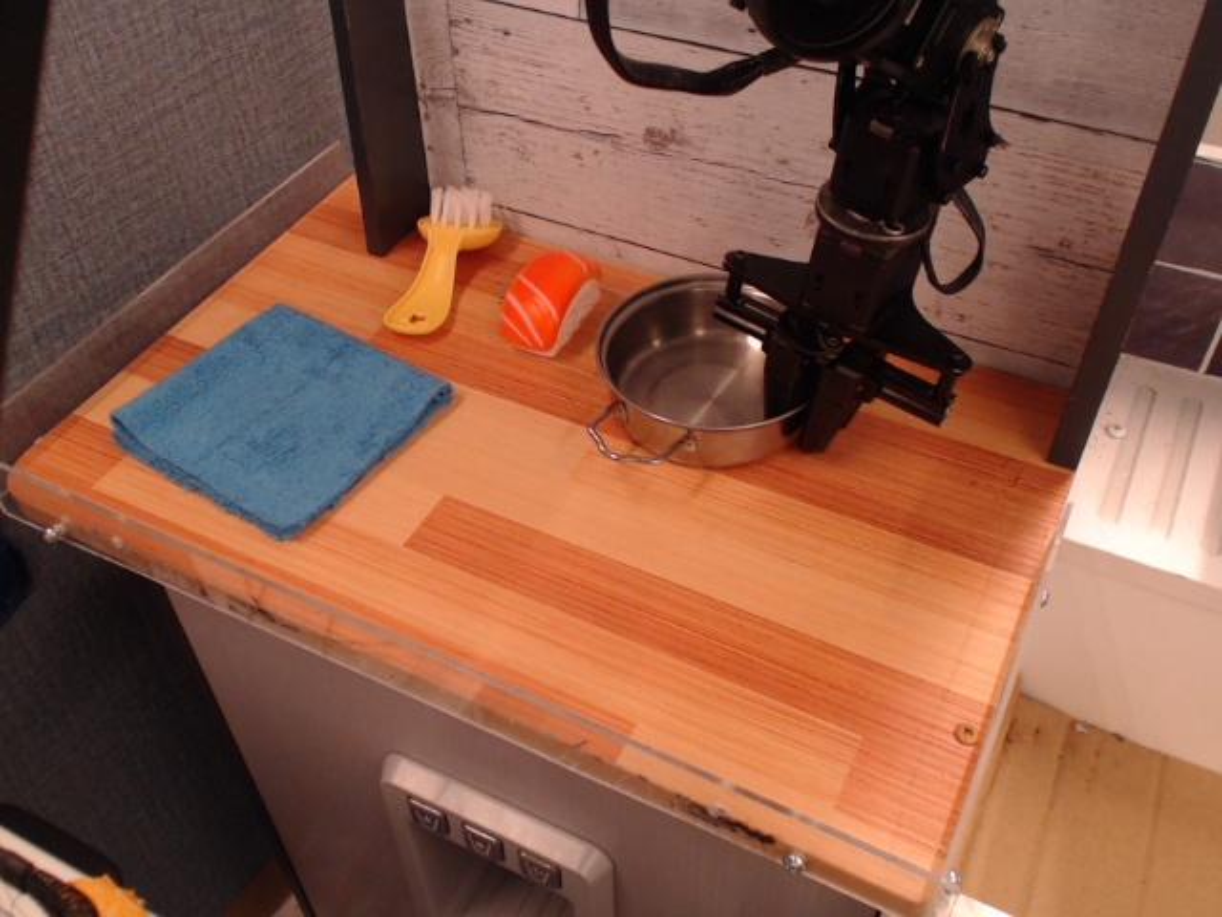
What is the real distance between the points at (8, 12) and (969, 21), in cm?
27.9
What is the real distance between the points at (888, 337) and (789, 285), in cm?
4.3
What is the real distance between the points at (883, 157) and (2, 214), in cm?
29.8
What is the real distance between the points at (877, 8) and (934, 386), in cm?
17.6
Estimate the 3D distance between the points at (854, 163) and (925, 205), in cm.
3.3
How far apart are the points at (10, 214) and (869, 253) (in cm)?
31.2
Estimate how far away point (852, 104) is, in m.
0.394
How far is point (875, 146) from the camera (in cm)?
38.1
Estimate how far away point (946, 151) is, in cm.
36.8
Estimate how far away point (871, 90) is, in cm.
39.9
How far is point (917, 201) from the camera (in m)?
0.395
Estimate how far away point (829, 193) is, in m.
0.403
